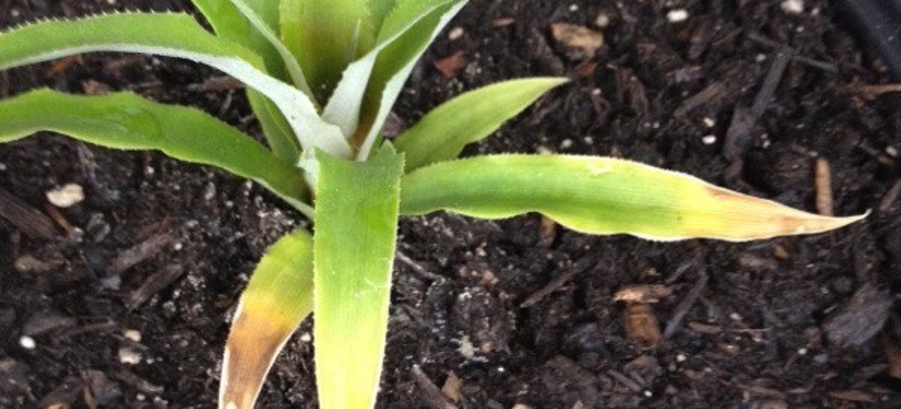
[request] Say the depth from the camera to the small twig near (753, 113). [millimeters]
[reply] 573 millimeters
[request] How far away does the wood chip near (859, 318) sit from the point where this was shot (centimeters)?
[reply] 54.2 centimeters
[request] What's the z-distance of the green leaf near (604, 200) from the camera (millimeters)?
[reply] 478 millimeters
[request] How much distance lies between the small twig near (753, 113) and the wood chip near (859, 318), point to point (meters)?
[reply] 0.098 meters
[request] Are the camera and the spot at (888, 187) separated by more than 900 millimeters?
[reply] No
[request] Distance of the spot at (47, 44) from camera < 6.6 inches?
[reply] No
